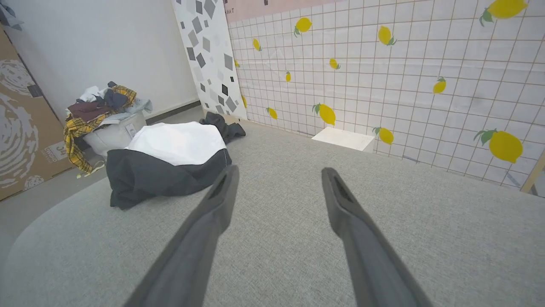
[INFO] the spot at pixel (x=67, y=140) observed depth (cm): 114.9
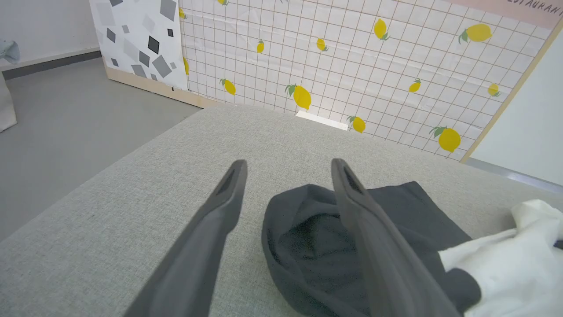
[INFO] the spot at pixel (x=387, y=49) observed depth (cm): 72.7
